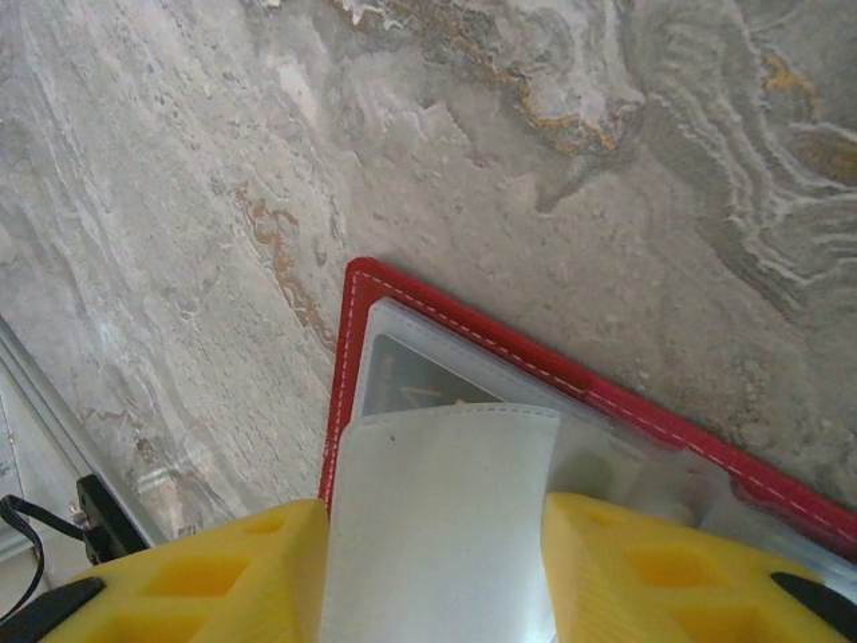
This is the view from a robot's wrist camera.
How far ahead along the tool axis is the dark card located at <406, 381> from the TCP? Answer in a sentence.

Measured along the approach axis, the fingertips are short of the dark card located at <406, 381> by 3.4 cm.

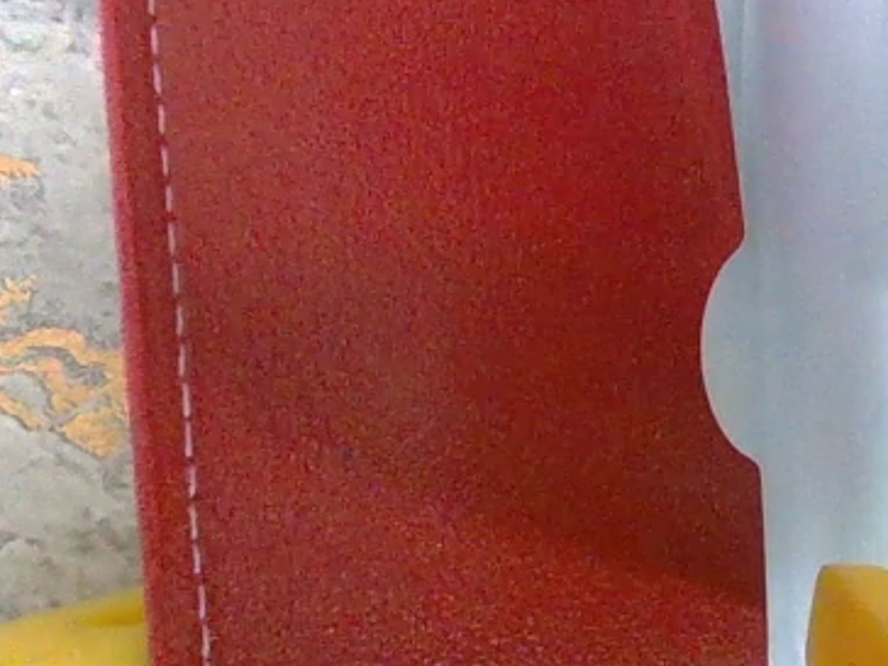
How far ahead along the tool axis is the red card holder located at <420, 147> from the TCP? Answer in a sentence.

Measured along the approach axis, the fingertips are short of the red card holder located at <420, 147> by 0.7 cm.

